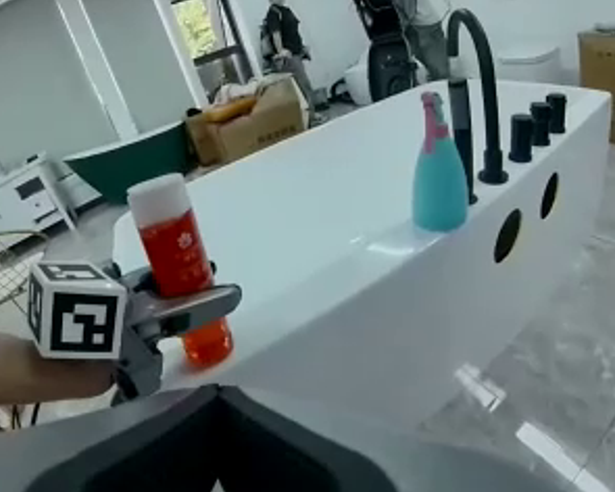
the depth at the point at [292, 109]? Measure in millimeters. 2514 mm
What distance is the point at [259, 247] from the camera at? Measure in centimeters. 55.5 cm
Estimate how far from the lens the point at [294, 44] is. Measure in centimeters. 315.3 cm
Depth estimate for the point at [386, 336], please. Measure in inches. 18.8 in
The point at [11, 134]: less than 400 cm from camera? yep
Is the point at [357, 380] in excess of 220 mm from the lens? yep
